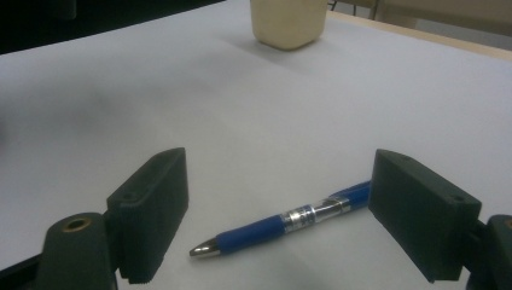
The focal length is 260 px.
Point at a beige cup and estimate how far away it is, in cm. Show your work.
Pixel: (289, 21)
Edge pixels: (252, 25), (324, 25)
Size in pixels = 324 - 252 = 72 px
Physical size ≈ 9.7 cm
Distance from the camera = focal length · physical size / size in pixels = 260 · 9.7 / 72 = 35.0 cm
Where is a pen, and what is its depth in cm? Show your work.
Pixel: (349, 199)
Edge pixels: (278, 215), (285, 233)
Size in pixels = √((285 - 278)² + (233 - 215)²) = 19 px
Physical size ≈ 1.1 cm
Distance from the camera = focal length · physical size / size in pixels = 260 · 1.1 / 19 = 15.1 cm
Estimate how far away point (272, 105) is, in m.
0.261
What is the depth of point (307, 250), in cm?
14.9
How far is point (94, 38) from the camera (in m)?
0.438
